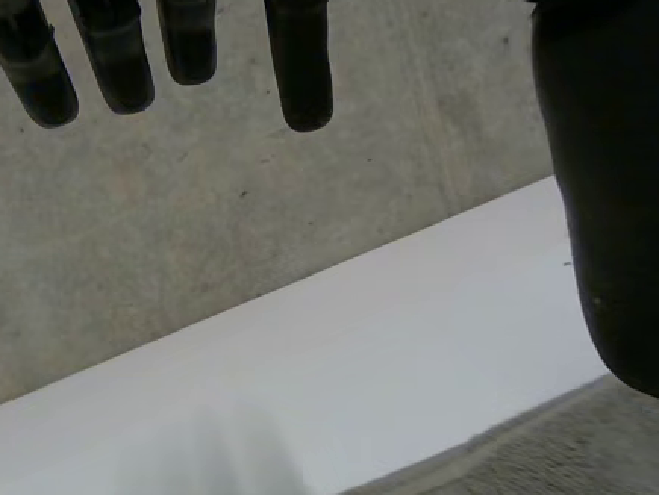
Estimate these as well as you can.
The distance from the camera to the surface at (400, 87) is 59.8 centimeters.
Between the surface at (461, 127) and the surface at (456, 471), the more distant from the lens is the surface at (461, 127).
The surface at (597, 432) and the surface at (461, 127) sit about 44.2 centimeters from each other.
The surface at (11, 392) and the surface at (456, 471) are 45.3 centimeters apart.
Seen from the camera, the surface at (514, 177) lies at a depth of 65.8 centimeters.
